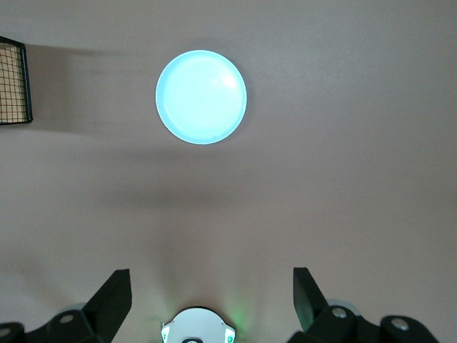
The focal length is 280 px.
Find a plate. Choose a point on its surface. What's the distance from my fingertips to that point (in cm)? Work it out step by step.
Where the fingertips would meet: at (212, 273), depth ≈ 16.4 cm
Plate: at (201, 91), depth ≈ 56.3 cm
Ahead = object depth - fingertip depth = 56.3 - 16.4 = 39.9 cm
Right of the fingertips ≈ -4.9 cm
Down from the fingertips ≈ -22.6 cm
Distance = sqrt(ahead^2 + right^2 + down^2) = sqrt(39.9^2 + (-4.9)^2 + (-22.6)^2) = 46.1 cm
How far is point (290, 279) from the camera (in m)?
0.672
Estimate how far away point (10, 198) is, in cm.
63.6
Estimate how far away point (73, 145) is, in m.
0.602
